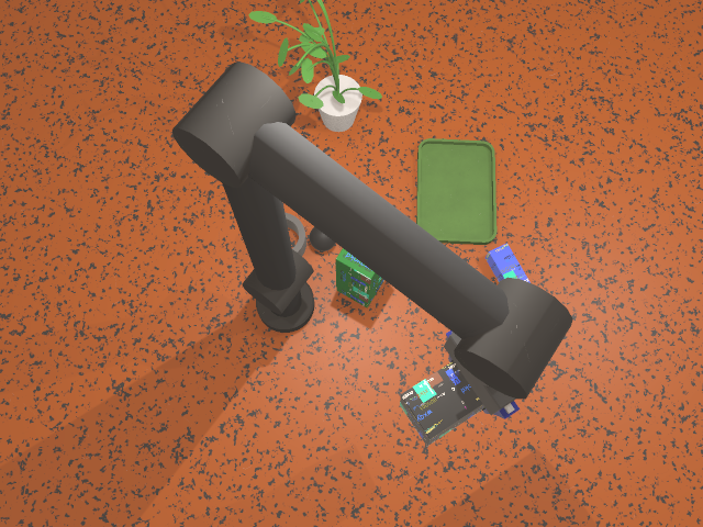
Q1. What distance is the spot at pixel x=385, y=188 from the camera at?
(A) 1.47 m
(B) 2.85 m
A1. (A) 1.47 m

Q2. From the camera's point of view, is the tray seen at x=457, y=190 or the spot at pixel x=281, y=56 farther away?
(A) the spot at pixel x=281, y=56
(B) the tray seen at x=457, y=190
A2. (B) the tray seen at x=457, y=190

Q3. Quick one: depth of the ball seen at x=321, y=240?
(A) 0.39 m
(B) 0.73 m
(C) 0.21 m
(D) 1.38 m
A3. (D) 1.38 m

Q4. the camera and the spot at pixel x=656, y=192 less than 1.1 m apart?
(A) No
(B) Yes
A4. (A) No

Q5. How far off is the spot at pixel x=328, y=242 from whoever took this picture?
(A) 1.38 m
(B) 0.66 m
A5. (A) 1.38 m

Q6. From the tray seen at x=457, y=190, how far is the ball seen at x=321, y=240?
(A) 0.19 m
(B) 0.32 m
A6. (B) 0.32 m

